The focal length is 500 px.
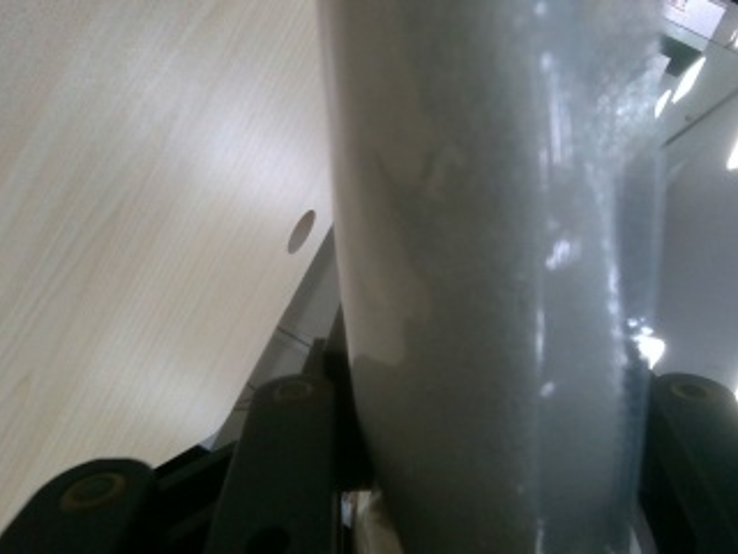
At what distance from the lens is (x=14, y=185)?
199 millimetres

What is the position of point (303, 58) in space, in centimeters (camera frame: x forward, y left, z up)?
(34.1, 4.3, 14.6)

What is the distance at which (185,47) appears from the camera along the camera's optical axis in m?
0.238

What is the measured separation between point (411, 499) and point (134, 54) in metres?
0.217

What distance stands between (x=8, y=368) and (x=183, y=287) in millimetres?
123

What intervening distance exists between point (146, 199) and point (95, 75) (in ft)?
0.259

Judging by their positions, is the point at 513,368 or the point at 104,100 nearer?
the point at 513,368

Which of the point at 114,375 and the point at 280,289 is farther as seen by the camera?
the point at 280,289

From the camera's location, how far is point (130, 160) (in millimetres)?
246

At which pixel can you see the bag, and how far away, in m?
(494, 278), 0.058 m

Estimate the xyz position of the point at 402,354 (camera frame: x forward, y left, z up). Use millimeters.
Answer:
(65, -4, -10)

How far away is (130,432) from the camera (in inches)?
16.14

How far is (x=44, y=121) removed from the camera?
19.5cm

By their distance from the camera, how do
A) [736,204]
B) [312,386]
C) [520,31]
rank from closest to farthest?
[520,31] < [312,386] < [736,204]

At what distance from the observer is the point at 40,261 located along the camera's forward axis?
0.230 metres

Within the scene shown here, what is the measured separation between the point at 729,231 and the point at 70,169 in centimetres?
266.0

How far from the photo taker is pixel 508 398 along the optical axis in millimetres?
61

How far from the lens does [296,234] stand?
1.689 feet
